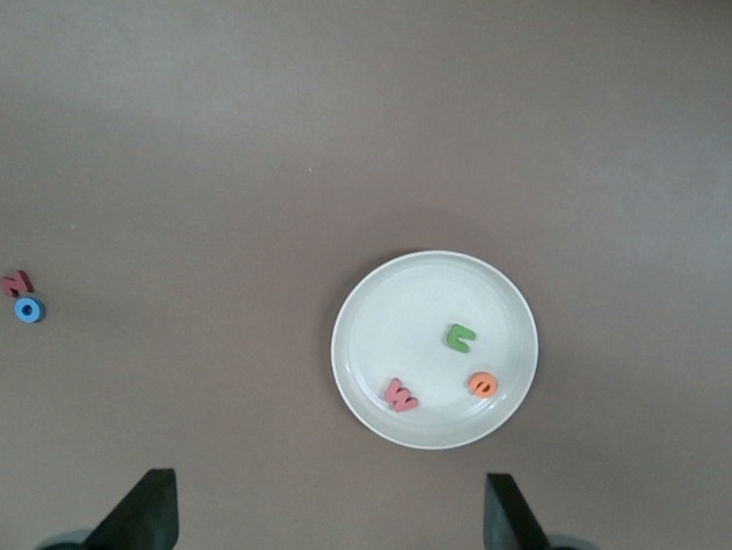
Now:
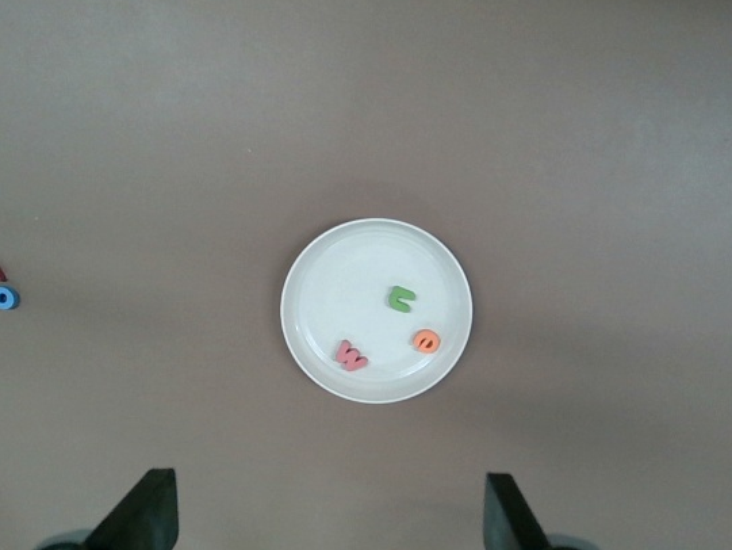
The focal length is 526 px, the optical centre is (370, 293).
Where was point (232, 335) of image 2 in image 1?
[273, 365]
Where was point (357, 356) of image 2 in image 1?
[408, 397]
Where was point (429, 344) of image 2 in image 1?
[486, 388]
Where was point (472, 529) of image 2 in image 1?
out of view
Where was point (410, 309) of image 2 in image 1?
[469, 349]
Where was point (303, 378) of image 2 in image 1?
[347, 416]
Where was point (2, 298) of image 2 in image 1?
[26, 310]
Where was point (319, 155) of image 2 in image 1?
[385, 179]
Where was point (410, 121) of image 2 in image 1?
[485, 150]
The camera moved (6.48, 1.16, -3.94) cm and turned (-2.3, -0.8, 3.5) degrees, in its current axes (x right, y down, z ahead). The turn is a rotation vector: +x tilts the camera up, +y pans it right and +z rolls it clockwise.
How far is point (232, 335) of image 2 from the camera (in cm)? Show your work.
In image 1: (273, 365)
Lens distortion: small
Without the rotation = (273, 365) rotated by (2.3, 0.8, -3.5) degrees = (285, 349)
Parallax in x = 285 - 232 = 53 px
Pixels from centre = 285 - 370 = -85 px
Depth = (focal length × move right - pixels from centre × move ahead) / parallax = (526 × 6.48 - (-85) × (-3.94)) / 53 = (3408.48 - 334.9) / 53 = 3073.58 / 53 = 58.0 cm
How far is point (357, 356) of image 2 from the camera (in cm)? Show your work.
In image 1: (408, 397)
Lens distortion: small
Without the rotation = (408, 397) rotated by (2.3, 0.8, -3.5) degrees = (421, 373)
Parallax in x = 421 - 357 = 64 px
Pixels from centre = 421 - 370 = 51 px
Depth = (focal length × move right - pixels from centre × move ahead) / parallax = (526 × 6.48 - 51 × (-3.94)) / 64 = (3408.48 - (-200.94)) / 64 = 3609.42 / 64 = 56.4 cm
